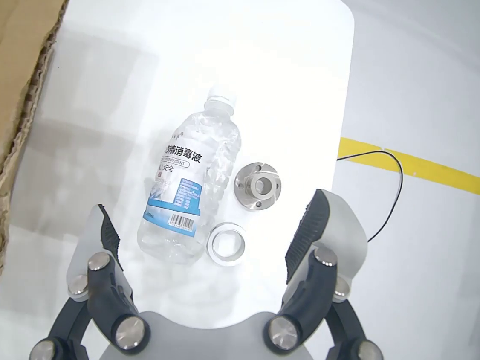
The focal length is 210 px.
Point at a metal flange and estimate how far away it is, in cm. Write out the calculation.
Pixel: (258, 186)
Opposite edges: (255, 162), (259, 210)
Size in pixels = sqrt((259 - 255)^2 + (210 - 162)^2) = 48 px
Actual size ≈ 5.8 cm
Depth = focal length * actual size / size in pixels = 210 * 5.8 / 48 = 25.4 cm
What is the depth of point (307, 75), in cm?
26.1
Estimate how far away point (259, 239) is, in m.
0.251
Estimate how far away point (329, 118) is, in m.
0.262
